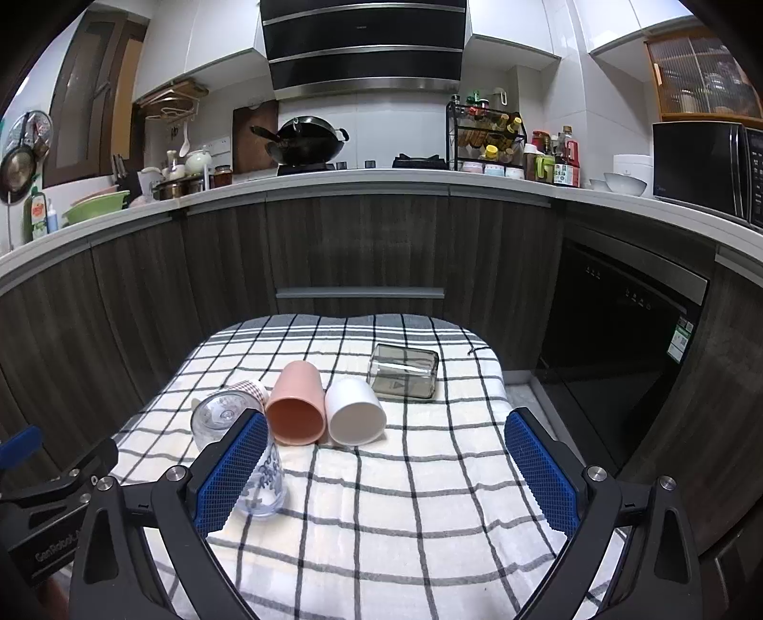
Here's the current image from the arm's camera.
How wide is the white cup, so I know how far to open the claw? Close to 6.4 centimeters.
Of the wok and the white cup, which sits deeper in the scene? Farther: the wok
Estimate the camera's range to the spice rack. Looks like 107.1 centimeters.
